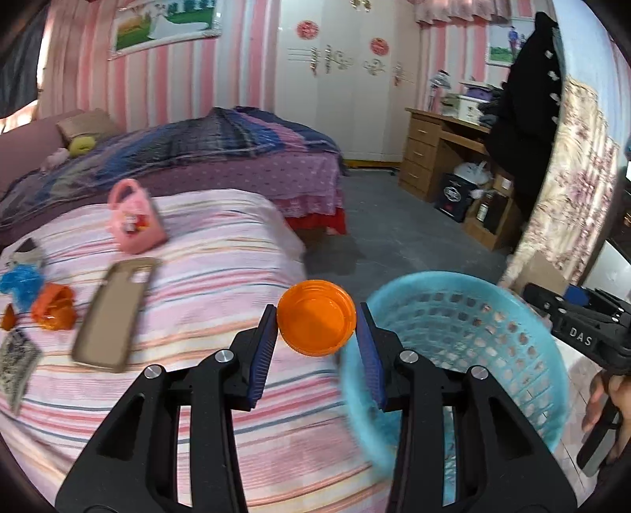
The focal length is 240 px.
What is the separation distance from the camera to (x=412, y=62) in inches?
74.69

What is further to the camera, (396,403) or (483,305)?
(483,305)

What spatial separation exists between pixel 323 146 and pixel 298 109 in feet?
4.521

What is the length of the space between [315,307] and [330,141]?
2.990 feet

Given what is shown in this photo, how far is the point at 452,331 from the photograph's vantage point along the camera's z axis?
27.8 cm

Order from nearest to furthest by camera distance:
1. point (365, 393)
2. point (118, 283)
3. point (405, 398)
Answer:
point (405, 398)
point (365, 393)
point (118, 283)

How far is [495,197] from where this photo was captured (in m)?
1.194

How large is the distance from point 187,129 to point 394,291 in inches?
54.65

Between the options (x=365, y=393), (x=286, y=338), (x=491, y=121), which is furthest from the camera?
(x=491, y=121)

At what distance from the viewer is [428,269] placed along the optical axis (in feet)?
3.556

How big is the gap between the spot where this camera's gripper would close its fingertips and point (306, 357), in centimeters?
6.3

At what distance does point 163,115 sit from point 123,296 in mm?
2719

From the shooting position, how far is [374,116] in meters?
2.153

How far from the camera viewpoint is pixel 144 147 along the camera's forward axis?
30.34 inches

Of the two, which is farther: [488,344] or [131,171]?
[131,171]

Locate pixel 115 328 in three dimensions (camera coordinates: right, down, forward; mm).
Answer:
(-186, 72, 161)

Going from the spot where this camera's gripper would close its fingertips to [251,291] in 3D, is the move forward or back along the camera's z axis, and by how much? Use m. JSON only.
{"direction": "forward", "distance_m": 0.088}

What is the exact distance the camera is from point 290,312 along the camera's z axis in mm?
119

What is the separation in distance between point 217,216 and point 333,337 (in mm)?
272

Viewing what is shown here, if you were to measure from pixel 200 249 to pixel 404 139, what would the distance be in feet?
8.902

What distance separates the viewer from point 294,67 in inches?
65.91

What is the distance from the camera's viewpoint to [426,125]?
158.5 cm

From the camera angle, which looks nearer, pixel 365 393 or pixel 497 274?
pixel 365 393

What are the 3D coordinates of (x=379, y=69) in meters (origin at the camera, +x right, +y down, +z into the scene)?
(0.644, -1.813, 1.873)

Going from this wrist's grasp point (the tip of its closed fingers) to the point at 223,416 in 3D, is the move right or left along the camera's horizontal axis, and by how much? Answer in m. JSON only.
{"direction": "left", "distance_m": 0.024}

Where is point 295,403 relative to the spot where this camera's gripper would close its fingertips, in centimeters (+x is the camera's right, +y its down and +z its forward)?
(-1.3, 6.6, 0.8)

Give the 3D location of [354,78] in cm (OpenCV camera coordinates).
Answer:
(37.5, -164.7, 188.1)
